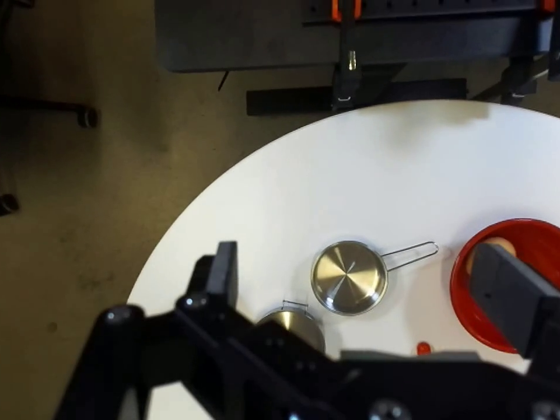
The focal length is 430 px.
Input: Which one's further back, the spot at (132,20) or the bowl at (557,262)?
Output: the spot at (132,20)
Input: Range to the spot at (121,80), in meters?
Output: around 1.418 m
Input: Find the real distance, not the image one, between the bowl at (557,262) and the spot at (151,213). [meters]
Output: around 1.156 m
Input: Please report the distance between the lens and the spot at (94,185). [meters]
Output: around 1.429 m
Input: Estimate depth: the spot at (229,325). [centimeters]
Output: around 10.4 cm
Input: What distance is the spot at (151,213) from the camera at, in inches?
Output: around 55.4 in
